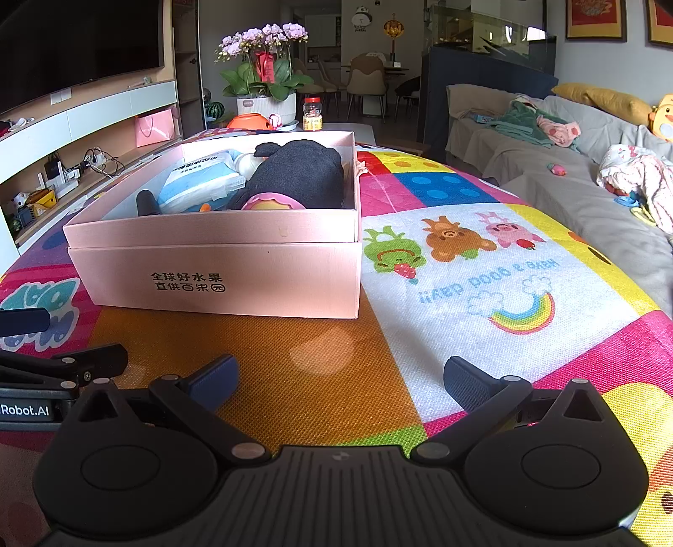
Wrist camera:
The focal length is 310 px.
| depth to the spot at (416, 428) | 0.13 m |
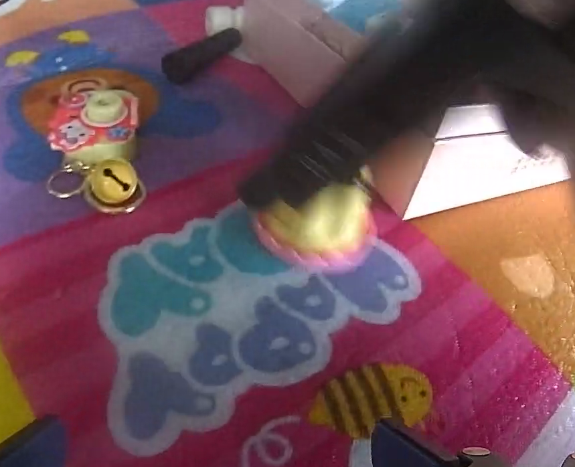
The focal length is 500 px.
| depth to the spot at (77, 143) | 0.22 m |
